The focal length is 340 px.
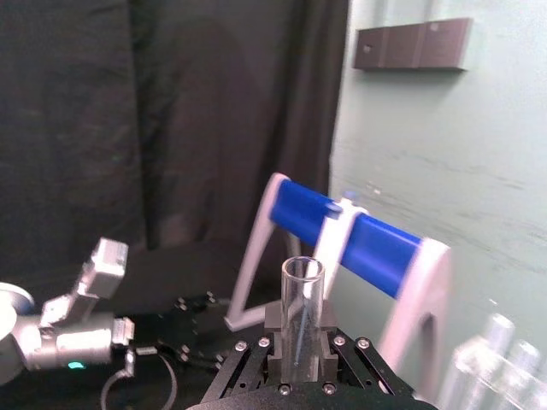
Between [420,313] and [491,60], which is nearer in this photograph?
[420,313]

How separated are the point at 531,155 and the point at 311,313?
63.5cm

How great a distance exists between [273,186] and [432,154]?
1.298ft

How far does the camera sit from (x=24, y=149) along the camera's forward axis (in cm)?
62.3

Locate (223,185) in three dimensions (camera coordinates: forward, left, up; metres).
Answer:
(0.883, 0.129, 0.052)

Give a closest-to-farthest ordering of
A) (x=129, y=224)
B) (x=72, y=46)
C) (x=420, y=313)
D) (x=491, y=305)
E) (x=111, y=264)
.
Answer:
(x=111, y=264)
(x=420, y=313)
(x=72, y=46)
(x=491, y=305)
(x=129, y=224)

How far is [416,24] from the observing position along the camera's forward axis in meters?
0.68

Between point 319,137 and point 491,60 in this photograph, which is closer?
point 491,60

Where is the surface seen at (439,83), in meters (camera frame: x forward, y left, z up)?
(0.689, -0.344, 0.253)

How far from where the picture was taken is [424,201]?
758mm

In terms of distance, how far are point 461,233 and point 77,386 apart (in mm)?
732

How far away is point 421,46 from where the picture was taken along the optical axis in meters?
0.68

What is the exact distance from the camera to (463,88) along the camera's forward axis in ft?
2.14

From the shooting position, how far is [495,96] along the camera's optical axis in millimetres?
611

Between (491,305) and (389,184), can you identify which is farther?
(389,184)

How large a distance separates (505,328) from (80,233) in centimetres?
76.8

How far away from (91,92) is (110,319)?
455mm

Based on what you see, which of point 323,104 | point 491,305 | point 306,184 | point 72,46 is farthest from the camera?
point 306,184

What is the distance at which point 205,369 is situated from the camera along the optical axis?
0.41m

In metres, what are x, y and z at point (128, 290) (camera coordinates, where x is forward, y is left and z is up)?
(0.681, 0.293, -0.173)

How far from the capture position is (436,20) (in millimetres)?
645

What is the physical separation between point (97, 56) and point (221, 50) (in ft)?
0.85

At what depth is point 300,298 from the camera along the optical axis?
0.14 metres
